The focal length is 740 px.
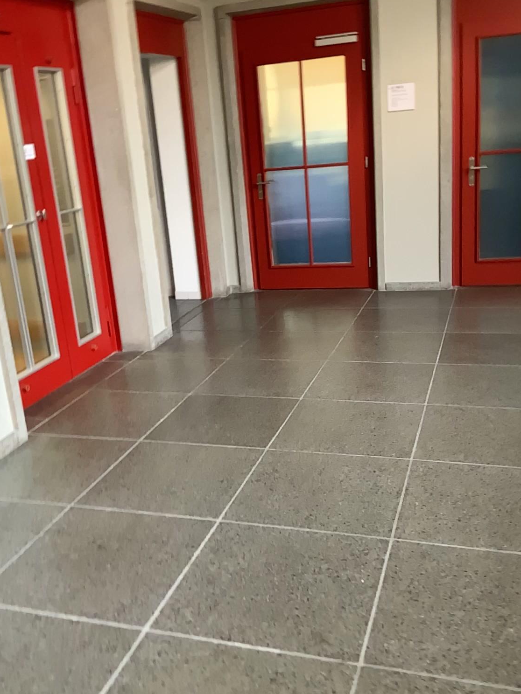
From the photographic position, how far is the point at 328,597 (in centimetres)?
249

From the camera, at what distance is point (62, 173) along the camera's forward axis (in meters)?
4.77

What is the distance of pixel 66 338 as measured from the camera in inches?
189

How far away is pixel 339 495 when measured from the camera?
10.3 ft

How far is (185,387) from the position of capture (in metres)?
4.53

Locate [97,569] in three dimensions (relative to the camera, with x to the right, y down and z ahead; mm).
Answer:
(-600, 820, 2735)

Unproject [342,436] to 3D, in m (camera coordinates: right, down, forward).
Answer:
(0.41, 0.44, 3.71)

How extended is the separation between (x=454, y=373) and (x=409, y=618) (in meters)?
2.31

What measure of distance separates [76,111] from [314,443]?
9.20 feet

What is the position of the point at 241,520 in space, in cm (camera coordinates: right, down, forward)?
(-8, 70, 300)

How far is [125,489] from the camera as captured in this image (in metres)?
3.34

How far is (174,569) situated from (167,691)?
24.0 inches

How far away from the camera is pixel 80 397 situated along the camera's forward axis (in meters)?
4.49

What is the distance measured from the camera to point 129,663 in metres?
2.24

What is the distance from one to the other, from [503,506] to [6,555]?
1952mm

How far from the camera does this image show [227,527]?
2.95 metres

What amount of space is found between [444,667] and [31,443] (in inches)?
98.7
